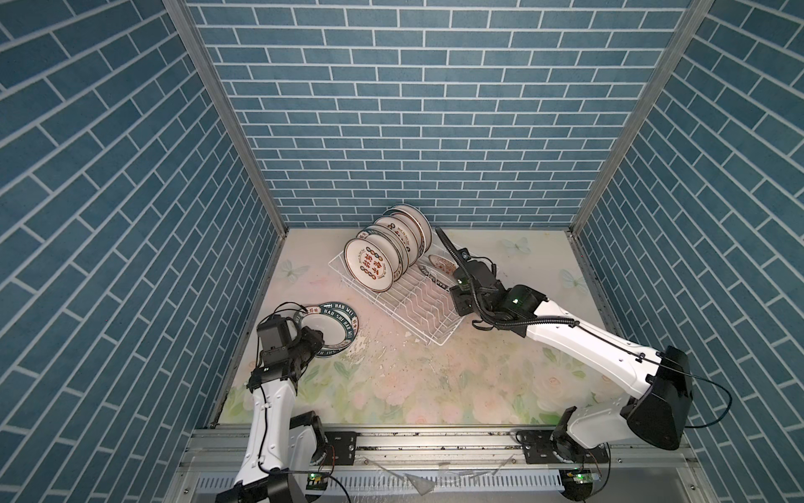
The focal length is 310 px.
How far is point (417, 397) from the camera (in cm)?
83.2
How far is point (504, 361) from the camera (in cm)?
89.9
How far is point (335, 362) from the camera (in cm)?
89.4
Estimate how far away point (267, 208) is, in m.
1.160
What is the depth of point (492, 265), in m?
0.630
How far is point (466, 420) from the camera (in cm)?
79.9
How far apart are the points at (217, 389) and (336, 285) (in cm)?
44.3
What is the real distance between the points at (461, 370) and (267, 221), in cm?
88.6
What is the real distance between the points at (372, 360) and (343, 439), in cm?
20.7
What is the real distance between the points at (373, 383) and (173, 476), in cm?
49.1
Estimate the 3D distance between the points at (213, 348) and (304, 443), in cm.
44.2
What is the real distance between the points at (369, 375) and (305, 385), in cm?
17.7
